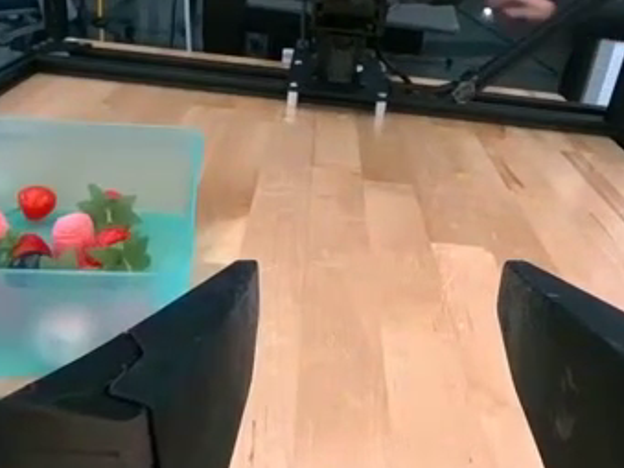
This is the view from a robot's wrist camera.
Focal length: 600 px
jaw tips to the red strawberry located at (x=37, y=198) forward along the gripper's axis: 30 centimetres
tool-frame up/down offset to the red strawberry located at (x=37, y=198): Down 10 centimetres
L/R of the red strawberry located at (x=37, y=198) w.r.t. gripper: Left
